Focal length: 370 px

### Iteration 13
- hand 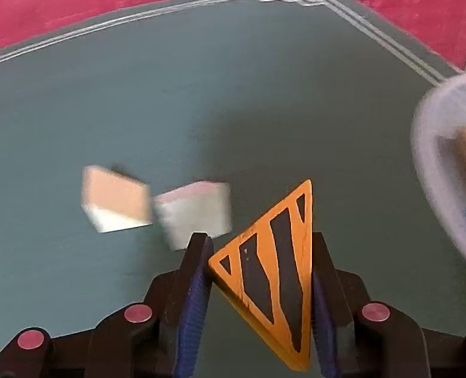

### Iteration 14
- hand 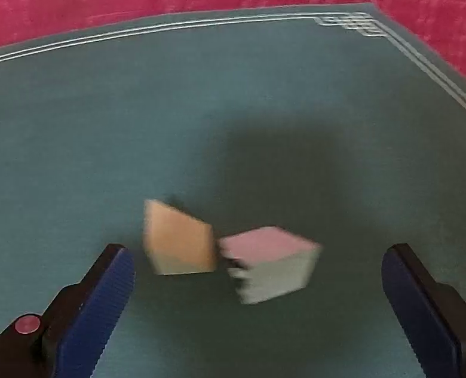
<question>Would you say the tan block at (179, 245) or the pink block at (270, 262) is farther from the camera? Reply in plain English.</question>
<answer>The tan block is the more distant one.</answer>
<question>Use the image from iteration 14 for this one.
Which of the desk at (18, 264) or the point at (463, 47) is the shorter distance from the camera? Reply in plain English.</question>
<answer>The desk at (18, 264) is closer.</answer>
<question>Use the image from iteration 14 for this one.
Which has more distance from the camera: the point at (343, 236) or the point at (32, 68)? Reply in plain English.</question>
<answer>It's the point at (32, 68).</answer>
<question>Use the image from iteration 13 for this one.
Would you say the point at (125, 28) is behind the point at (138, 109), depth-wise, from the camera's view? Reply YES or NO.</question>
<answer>YES</answer>
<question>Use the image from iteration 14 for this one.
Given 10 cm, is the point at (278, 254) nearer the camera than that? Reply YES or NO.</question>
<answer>NO</answer>
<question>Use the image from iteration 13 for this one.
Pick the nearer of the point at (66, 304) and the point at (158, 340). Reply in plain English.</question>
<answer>I'd say the point at (158, 340).</answer>
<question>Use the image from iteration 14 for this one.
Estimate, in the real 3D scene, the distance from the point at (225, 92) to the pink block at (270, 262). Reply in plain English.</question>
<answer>Just about 18.0 cm.</answer>
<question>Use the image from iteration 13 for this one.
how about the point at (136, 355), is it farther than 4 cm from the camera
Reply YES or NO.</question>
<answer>YES</answer>
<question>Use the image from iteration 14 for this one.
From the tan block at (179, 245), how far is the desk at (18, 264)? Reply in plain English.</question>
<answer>Close to 9.6 cm.</answer>
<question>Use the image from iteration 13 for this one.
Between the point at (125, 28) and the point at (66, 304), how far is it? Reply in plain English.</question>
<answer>About 31.2 cm apart.</answer>
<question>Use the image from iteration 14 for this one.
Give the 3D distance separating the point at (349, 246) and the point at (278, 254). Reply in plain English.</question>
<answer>Somewhere around 6.5 cm.</answer>
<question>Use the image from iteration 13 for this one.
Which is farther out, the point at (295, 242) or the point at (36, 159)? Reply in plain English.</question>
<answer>The point at (36, 159), by depth.</answer>
